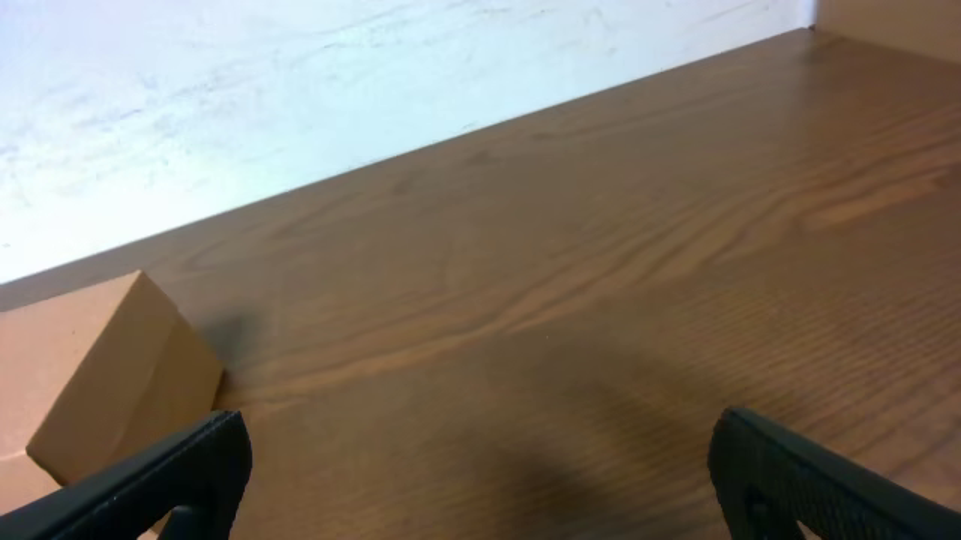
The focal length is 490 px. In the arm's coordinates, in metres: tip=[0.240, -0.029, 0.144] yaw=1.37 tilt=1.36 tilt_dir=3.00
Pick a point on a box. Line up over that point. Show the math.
Box: pixel (111, 369)
Where the gripper would land: below the picture
Error right in the picture ~ -0.225 m
Error up in the picture ~ 0.121 m
Picture right, in the arm's axes = (cos(yaw), sin(yaw)) = (cos(1.37), sin(1.37)) = (0.199, 0.980)
Picture up, in the arm's axes = (-sin(yaw), cos(yaw)) = (-0.980, 0.199)
Move = error right * picture right + error up * picture up = -0.225 * (0.199, 0.980) + 0.121 * (-0.980, 0.199) = (-0.163, -0.196) m
New position = tip + move = (0.240, -0.029) + (-0.163, -0.196) = (0.077, -0.225) m
Length of the move = sqrt((-0.163)**2 + (-0.196)**2) = 0.255 m
Already lined up (within 0.02 m)? 0.255 >= 0.02, so no
